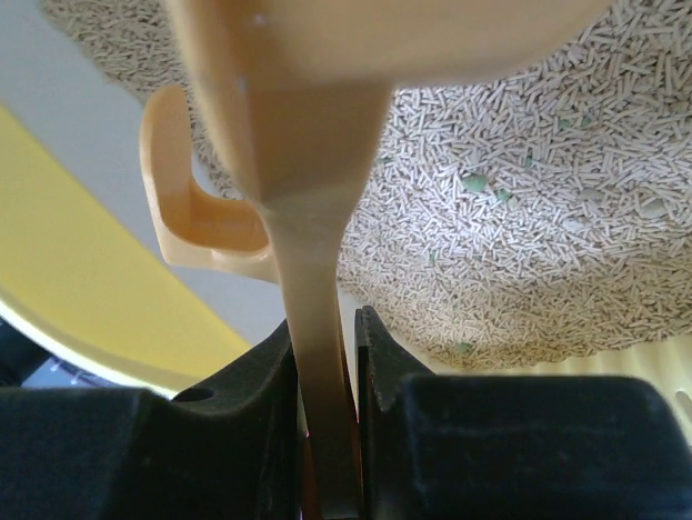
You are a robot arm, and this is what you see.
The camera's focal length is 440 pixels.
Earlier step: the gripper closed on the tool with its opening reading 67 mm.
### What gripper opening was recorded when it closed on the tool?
The recorded gripper opening was 67 mm.

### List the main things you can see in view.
Black gripper fingers, tan plastic tool, pale pellets, greenish bits, yellow curved surface

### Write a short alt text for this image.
Gripper holding a tan tool above pale pellets

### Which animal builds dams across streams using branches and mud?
The beaver

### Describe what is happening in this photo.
A dark two-fingered gripper is holding a tan plastic tool by its narrow handle. Below it is a spread of pale pellets with a few greenish bits mixed in. A yellow curved surface shows on the left.

### Report the depth difference of the spot at (428, 315) with respect to the spot at (472, 110). Answer in millimetres. Just the number.
93

